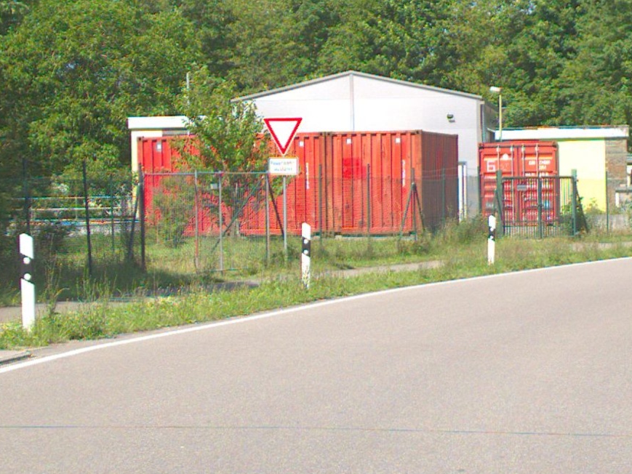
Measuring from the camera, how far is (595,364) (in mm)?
23110

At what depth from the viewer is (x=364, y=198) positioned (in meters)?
62.6

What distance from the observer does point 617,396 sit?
1956cm

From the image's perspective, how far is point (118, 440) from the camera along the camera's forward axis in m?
15.0

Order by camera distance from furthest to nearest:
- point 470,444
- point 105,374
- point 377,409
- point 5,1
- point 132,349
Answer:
point 5,1 > point 132,349 > point 105,374 > point 377,409 > point 470,444

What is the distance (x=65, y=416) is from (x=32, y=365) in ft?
14.5

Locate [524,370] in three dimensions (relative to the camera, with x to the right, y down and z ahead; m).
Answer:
(1.85, 1.18, 22.10)

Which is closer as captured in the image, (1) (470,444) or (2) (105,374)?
(1) (470,444)

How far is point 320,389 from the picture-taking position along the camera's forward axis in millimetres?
19250

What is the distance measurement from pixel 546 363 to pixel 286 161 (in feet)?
113

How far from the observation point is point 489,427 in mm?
16170

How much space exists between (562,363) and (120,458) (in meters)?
9.61

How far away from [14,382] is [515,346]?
24.4 feet

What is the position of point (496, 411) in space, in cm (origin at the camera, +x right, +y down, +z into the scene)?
(127, 122, 1757)

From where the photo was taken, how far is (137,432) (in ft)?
51.2

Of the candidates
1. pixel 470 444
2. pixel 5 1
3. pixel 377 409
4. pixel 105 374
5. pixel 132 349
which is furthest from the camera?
pixel 5 1

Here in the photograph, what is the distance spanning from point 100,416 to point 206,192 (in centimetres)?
3517

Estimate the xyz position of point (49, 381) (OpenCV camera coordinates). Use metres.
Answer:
(-2.08, 1.12, 19.51)

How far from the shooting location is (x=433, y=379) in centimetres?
2043

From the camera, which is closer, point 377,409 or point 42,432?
point 42,432

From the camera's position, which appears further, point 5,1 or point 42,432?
point 5,1

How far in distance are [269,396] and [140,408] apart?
138 centimetres

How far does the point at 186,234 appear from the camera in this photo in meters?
51.6
